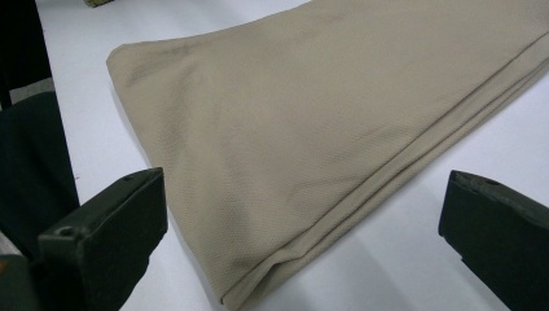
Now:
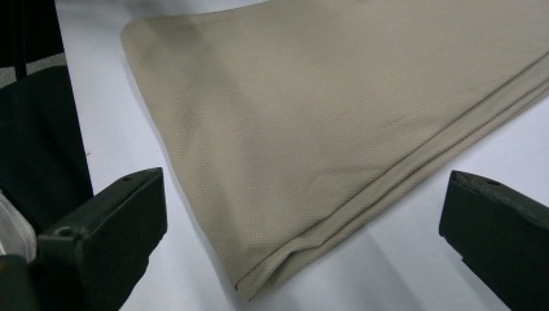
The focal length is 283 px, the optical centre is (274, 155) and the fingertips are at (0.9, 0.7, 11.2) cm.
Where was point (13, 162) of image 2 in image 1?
[2, 189]
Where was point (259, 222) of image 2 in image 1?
[243, 236]
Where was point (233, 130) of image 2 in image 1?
[216, 149]
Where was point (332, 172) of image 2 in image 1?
[312, 185]
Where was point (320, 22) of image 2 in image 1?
[298, 41]
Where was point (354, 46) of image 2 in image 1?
[330, 62]
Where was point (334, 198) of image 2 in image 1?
[315, 210]
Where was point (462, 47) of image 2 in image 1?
[431, 59]
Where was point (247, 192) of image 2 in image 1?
[231, 208]
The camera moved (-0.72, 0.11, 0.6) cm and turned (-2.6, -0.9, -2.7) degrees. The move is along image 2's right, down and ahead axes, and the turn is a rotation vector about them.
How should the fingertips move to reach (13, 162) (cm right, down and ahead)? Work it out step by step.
Same point in image 1: (2, 189)
Lens distortion: small
Corrected for the turn = (2, 189) rotated by (2.6, 0.9, 2.7) degrees = (10, 163)
Parallax in x = 10 − 13 = -3 px, too small to triangulate
Estimated depth ≈ 23.8 cm
Right of the camera ≈ -22.2 cm
Down from the camera ≈ 0.6 cm
Offset = (right, down, depth) − fingertips = (-22.2, 0.6, 23.8) − (0.9, 0.7, 11.2) = (-23.1, -0.1, 12.6) cm
Would the fingertips close on that exact spot? no
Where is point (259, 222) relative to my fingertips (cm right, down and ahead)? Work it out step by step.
Same point in image 1: (243, 236)
Lens distortion: small
Corrected for the turn = (243, 236) rotated by (2.6, 0.9, 2.7) degrees = (244, 221)
Parallax in x = 244 − 259 = -15 px
Pixels from centre = 244 − 274 = -30 px
Depth = (focal length × move right − pixels from centre × move ahead) ÷ parallax = (283 × (-0.72) − (-30) × 0.6) ÷ (-15) = (-203.76 − (-18)) ÷ (-15) = -185.76 ÷ (-15) = 12.4 cm
Right of the camera = (x − centre x) × depth ÷ focal length = (259 − 274) × 12.4 ÷ 283 = -0.7 cm
Down from the camera = (y − centre y) × depth ÷ focal length = (222 − 155) × 12.4 ÷ 283 = 2.9 cm
Offset = (right, down, depth) − fingertips = (-0.7, 2.9, 12.4) − (0.9, 0.7, 11.2) = (-1.6, 2.2, 1.2) cm
Would the fingertips close on that exact spot? no
